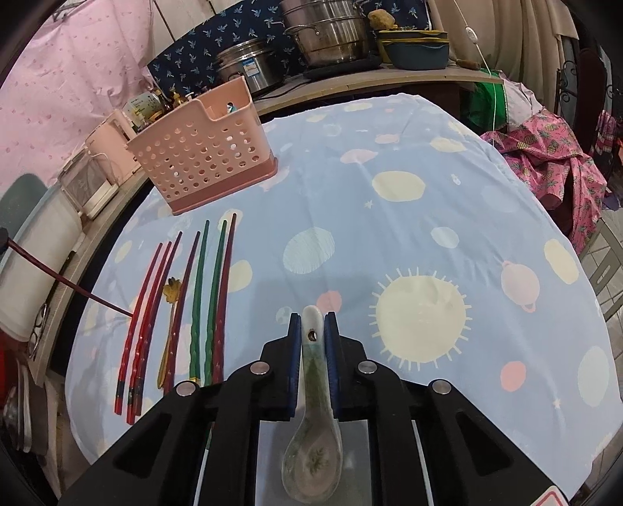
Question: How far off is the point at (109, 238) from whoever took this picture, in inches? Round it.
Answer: Roughly 17 in.

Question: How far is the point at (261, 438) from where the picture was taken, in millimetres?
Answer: I'd estimate 123 mm.

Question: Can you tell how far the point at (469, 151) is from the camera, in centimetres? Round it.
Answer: Somewhere near 24 cm.

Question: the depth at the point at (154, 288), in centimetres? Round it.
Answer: Roughly 25 cm.

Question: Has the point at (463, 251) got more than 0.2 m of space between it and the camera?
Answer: Nope

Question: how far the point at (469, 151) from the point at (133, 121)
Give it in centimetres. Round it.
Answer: They're about 128 cm apart.

